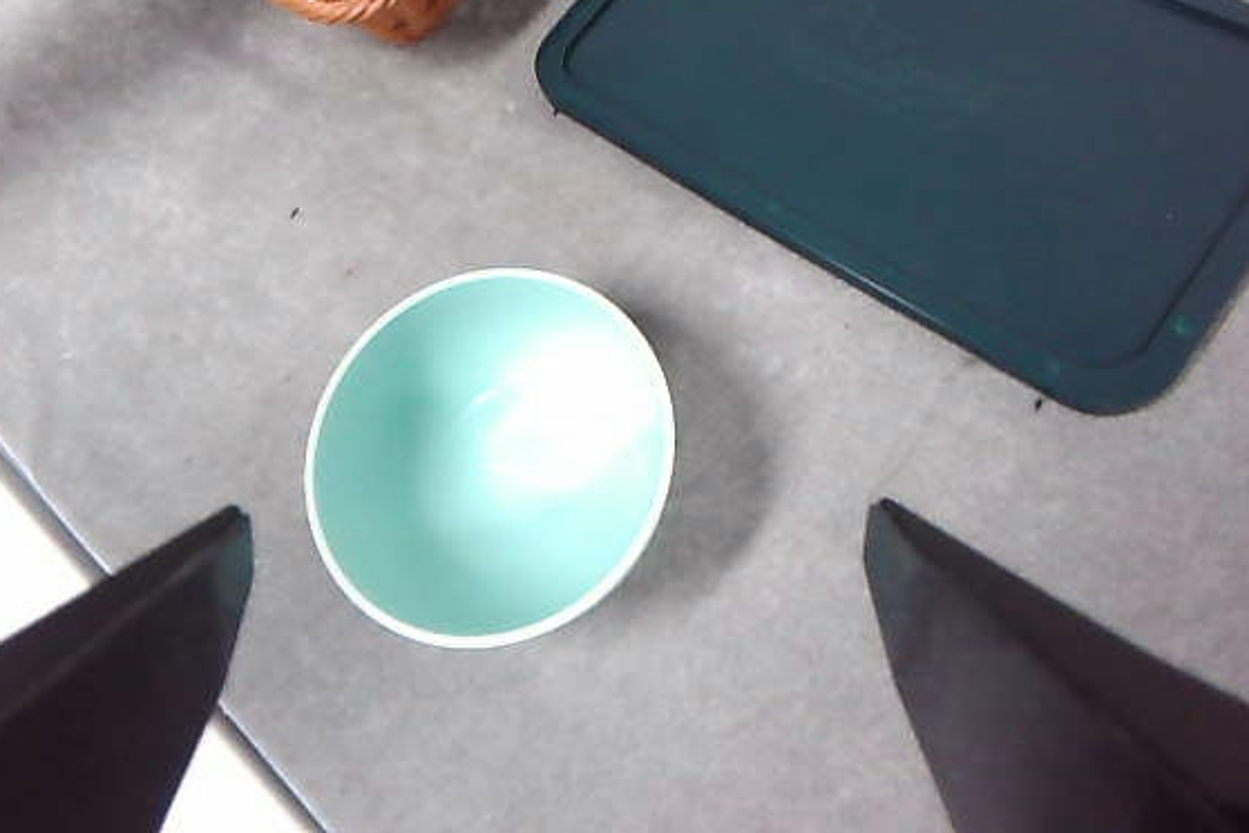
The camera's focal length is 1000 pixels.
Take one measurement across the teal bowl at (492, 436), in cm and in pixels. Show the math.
Physical span ≈ 11.9 cm
Edges: (489, 271), (489, 646)
Span in the image = 646 - 271 = 375 px
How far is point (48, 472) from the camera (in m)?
0.415
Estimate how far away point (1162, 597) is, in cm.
30.0
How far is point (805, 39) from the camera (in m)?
0.406
